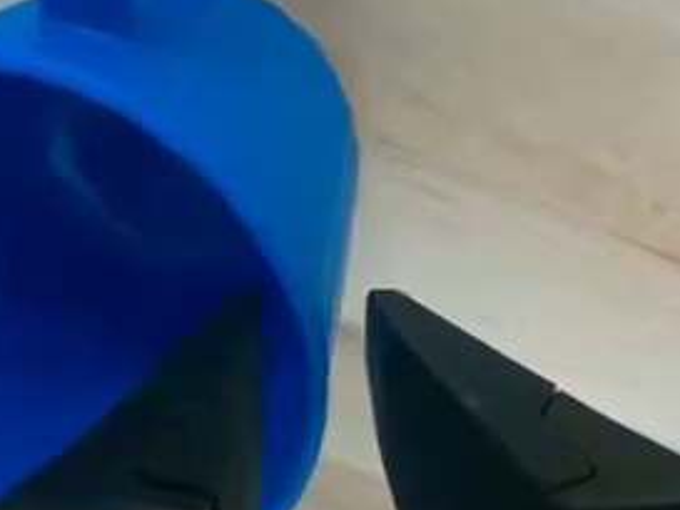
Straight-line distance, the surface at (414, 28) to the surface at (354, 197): 3.8 centimetres.
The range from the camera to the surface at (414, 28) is 17.0 centimetres.
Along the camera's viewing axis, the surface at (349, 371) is 21.4 centimetres out.
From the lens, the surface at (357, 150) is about 18.0 centimetres away.
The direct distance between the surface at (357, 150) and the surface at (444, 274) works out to 3.9 centimetres.
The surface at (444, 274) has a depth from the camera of 19.8 centimetres.
